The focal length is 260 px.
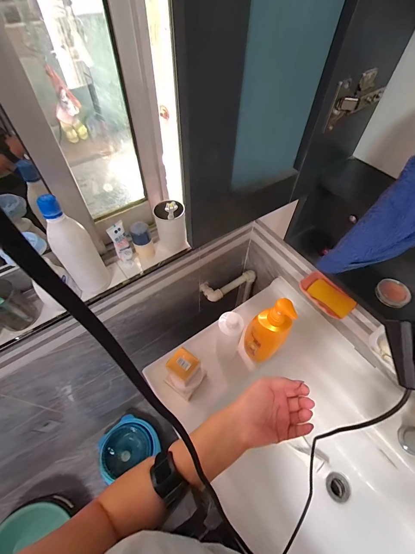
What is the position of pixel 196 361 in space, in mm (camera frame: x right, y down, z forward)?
(-25, 187, 569)

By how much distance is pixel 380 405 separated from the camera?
0.646 metres

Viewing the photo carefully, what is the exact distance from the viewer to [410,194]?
269 mm

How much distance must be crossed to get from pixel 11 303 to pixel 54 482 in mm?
1268

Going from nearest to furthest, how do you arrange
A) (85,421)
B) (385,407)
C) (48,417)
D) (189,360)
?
(189,360)
(385,407)
(48,417)
(85,421)

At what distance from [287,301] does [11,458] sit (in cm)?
120.2

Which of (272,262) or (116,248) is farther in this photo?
(272,262)

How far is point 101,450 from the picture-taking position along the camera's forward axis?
120.9 cm

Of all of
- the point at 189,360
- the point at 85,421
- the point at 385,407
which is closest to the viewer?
the point at 189,360

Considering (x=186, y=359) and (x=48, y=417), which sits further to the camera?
(x=48, y=417)

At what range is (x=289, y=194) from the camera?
406mm

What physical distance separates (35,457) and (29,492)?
269 mm

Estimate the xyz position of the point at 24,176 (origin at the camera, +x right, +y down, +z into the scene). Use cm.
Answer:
(-36.9, -20.3, 51.5)

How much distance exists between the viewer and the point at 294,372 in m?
0.757

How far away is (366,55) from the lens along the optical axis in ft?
1.031

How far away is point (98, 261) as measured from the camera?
57.7 centimetres

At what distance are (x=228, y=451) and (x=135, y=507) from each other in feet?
0.439

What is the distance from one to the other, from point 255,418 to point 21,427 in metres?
0.884

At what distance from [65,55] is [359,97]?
1.221m

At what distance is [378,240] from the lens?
30.8 cm

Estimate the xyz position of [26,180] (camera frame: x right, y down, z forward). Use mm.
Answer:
(-368, -195, 518)

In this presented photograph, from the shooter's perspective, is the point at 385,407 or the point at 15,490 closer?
the point at 385,407

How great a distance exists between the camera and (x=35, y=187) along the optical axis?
0.543m
